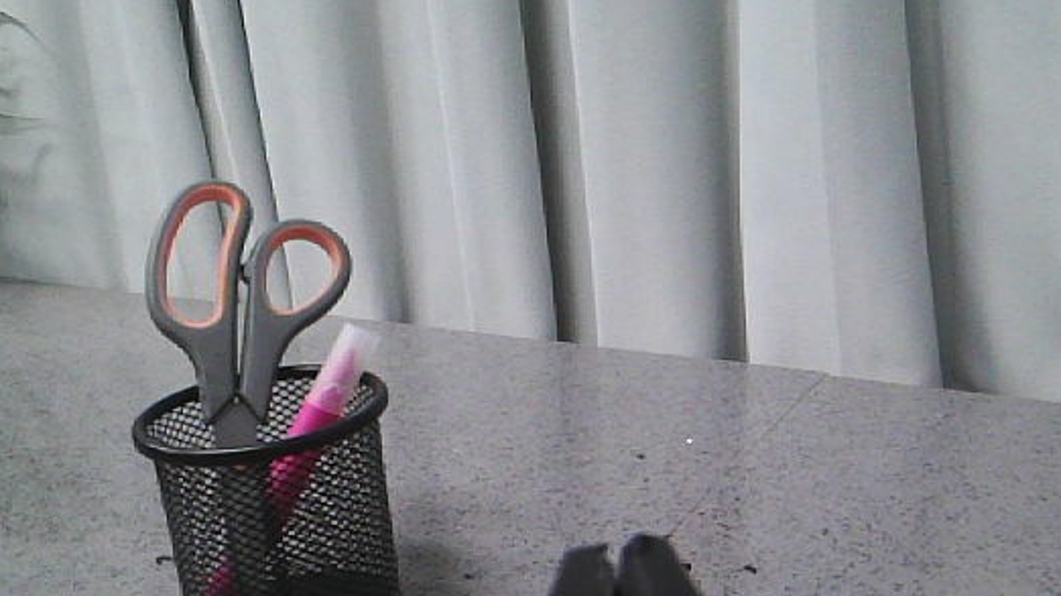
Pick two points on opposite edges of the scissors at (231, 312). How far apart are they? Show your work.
Actual span ≈ 6.1 cm
Edge pixels: (149, 265), (286, 344)
Apparent span = sqrt((286 - 149)^2 + (344 - 265)^2) = 158 px
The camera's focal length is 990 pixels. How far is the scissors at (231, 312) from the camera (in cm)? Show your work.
Distance = focal length * actual span / apparent span = 990 * 6.1 / 158 = 38.2 cm
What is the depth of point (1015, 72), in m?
0.596
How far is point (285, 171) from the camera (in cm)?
82.8
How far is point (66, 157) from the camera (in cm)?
96.7
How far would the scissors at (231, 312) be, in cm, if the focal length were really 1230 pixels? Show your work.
Distance = focal length * actual span / apparent span = 1230 * 6.1 / 158 = 47.5 cm
